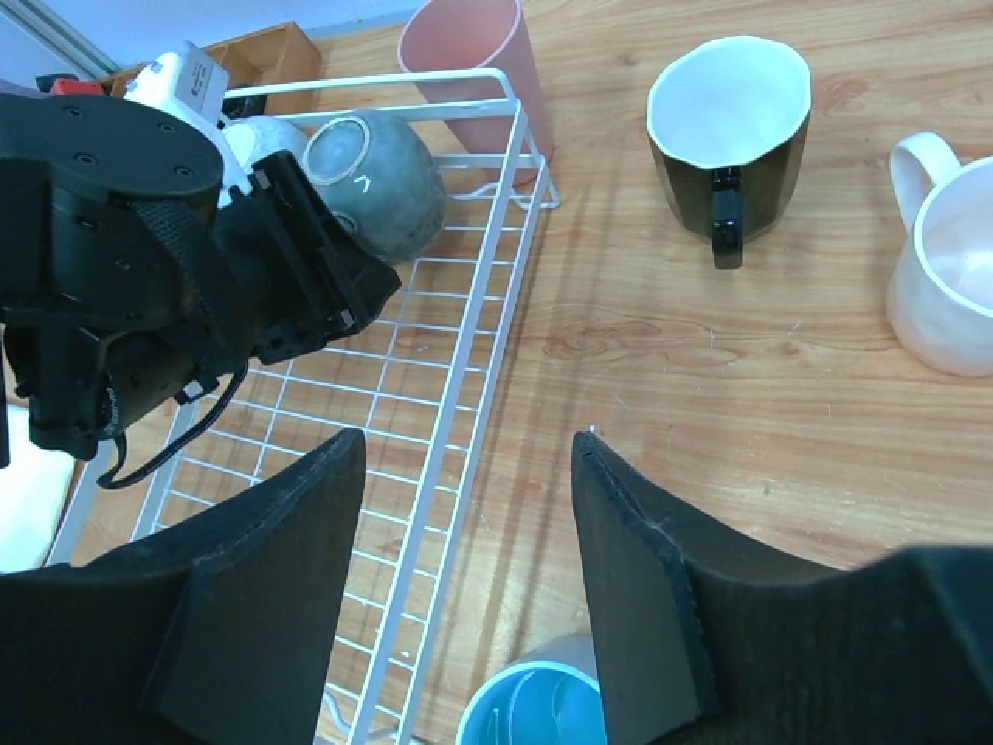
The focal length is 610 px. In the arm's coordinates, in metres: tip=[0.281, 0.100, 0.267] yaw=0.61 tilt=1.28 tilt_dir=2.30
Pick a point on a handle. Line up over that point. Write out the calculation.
Handle: at (919, 155)
Spot straight below the gripper: (628, 548)
Offset right in the image ≈ 0.175 m
Offset up in the image ≈ 0.179 m
Image right, in the arm's axes = (cos(yaw), sin(yaw)) = (cos(0.61), sin(0.61)) = (0.820, 0.573)
Image up, in the arm's axes = (-sin(yaw), cos(yaw)) = (-0.573, 0.820)
Move = offset right · image right + offset up · image up = 0.175 · (0.820, 0.573) + 0.179 · (-0.573, 0.820) = (0.041, 0.247) m
New position = tip + move = (0.281, 0.100) + (0.041, 0.247) = (0.322, 0.347) m
Distance to move = √(0.041² + 0.247²) = 0.250 m
Lined up before the move (within 0.02 m)? 0.250 ≥ 0.02, so no
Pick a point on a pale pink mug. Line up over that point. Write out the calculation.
Pale pink mug: at (453, 34)
Spot straight below the gripper: (628, 548)
Offset right in the image ≈ -0.078 m
Offset up in the image ≈ 0.342 m
Image right, in the arm's axes = (cos(yaw), sin(yaw)) = (cos(0.61), sin(0.61)) = (0.820, 0.573)
Image up, in the arm's axes = (-sin(yaw), cos(yaw)) = (-0.573, 0.820)
Move = offset right · image right + offset up · image up = -0.078 · (0.820, 0.573) + 0.342 · (-0.573, 0.820) = (-0.260, 0.236) m
New position = tip + move = (0.281, 0.100) + (-0.260, 0.236) = (0.021, 0.336) m
Distance to move = √((-0.260)² + 0.236²) = 0.351 m
Lined up before the move (within 0.02 m)? 0.351 ≥ 0.02, so no
